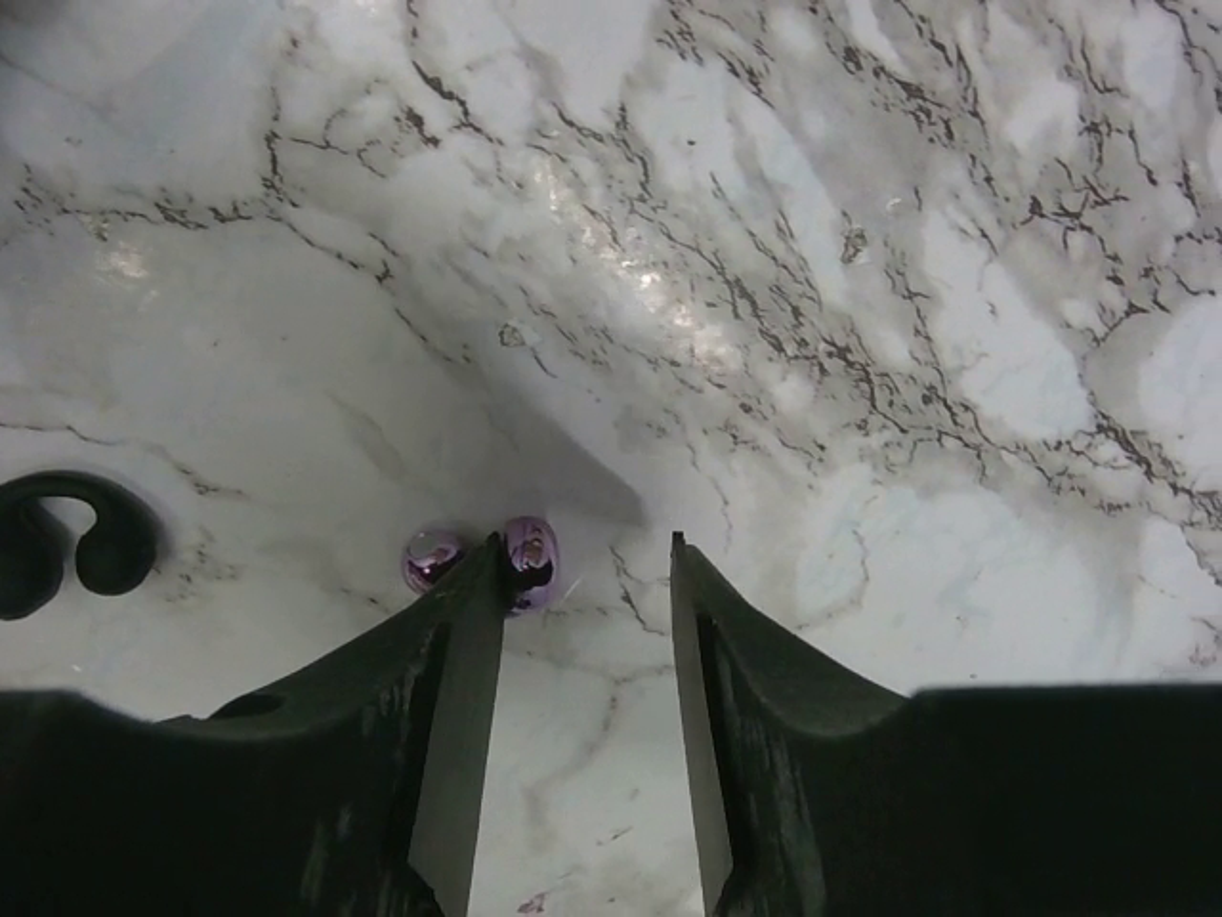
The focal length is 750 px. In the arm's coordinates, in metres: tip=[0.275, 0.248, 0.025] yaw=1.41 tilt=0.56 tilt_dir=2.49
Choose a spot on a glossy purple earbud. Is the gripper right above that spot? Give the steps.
Glossy purple earbud: pixel (531, 549)
Spot straight below the gripper: (574, 539)
Offset right in the image ≈ -0.011 m
Offset up in the image ≈ 0.002 m
Image right, in the arm's axes = (cos(yaw), sin(yaw)) = (cos(1.41), sin(1.41)) = (0.160, 0.987)
Image up, in the arm's axes = (-sin(yaw), cos(yaw)) = (-0.987, 0.160)
Move = offset right × image right + offset up × image up = -0.011 × (0.160, 0.987) + 0.002 × (-0.987, 0.160) = (-0.004, -0.011) m
New position = tip + move = (0.275, 0.248) + (-0.004, -0.011) = (0.271, 0.237) m
Distance to move = √((-0.004)² + (-0.011)²) = 0.012 m
Lined up (within 0.02 m)? 0.012 < 0.02, so yes
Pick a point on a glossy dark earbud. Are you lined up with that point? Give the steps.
Glossy dark earbud: pixel (117, 553)
Spot straight below the gripper: (574, 539)
Offset right in the image ≈ -0.080 m
Offset up in the image ≈ 0.014 m
Image right, in the arm's axes = (cos(yaw), sin(yaw)) = (cos(1.41), sin(1.41)) = (0.160, 0.987)
Image up, in the arm's axes = (-sin(yaw), cos(yaw)) = (-0.987, 0.160)
Move = offset right × image right + offset up × image up = -0.080 × (0.160, 0.987) + 0.014 × (-0.987, 0.160) = (-0.027, -0.077) m
New position = tip + move = (0.275, 0.248) + (-0.027, -0.077) = (0.248, 0.171) m
Distance to move = √((-0.027)² + (-0.077)²) = 0.082 m
Lined up (within 0.02 m)? 0.082 ≥ 0.02, so no
